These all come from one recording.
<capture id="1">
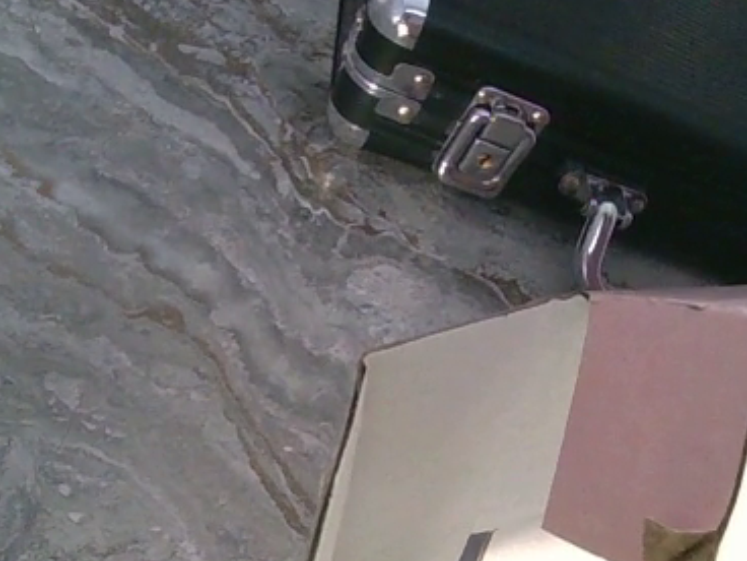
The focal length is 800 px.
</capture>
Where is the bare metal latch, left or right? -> right
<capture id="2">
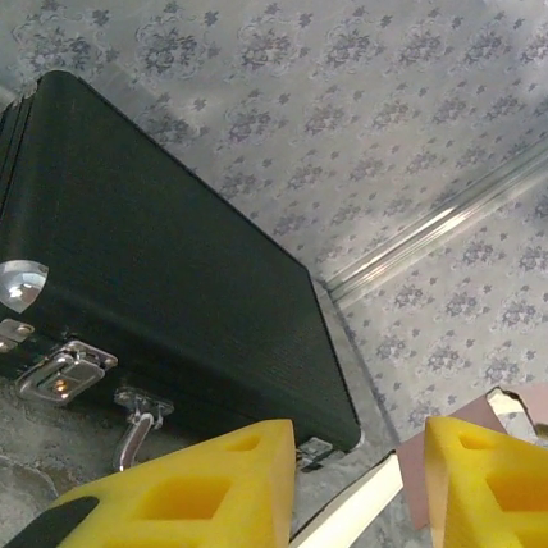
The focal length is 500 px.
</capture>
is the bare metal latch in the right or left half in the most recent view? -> left
